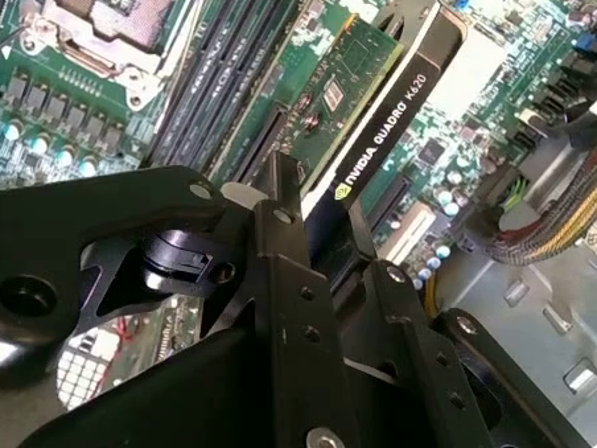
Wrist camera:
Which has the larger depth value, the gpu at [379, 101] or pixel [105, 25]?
pixel [105, 25]

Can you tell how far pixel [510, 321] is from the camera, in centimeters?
around 26.6 cm

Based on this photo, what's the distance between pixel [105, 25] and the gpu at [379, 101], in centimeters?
around 18.0 cm

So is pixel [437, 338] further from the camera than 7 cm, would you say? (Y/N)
Y

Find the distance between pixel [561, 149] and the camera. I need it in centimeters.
around 27.8 cm

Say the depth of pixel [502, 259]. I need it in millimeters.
around 245 mm

